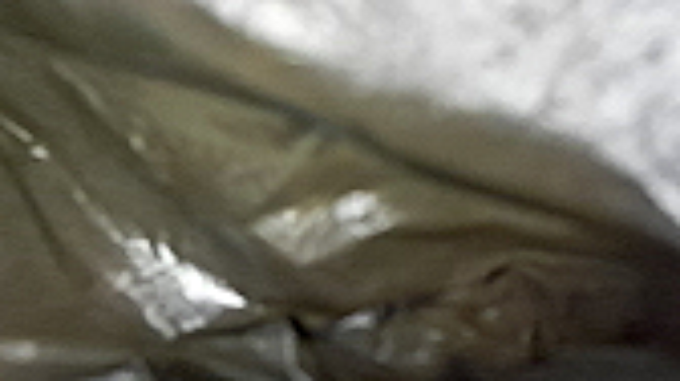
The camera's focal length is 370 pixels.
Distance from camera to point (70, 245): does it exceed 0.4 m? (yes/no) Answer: no
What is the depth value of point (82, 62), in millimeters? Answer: The camera is 177 mm from point (82, 62).
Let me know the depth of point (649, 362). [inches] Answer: About 6.1 in from the camera.
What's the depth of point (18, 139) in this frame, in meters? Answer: I'd estimate 0.179 m.
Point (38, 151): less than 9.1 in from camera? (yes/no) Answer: yes
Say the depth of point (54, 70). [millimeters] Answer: Point (54, 70) sits about 176 mm away.
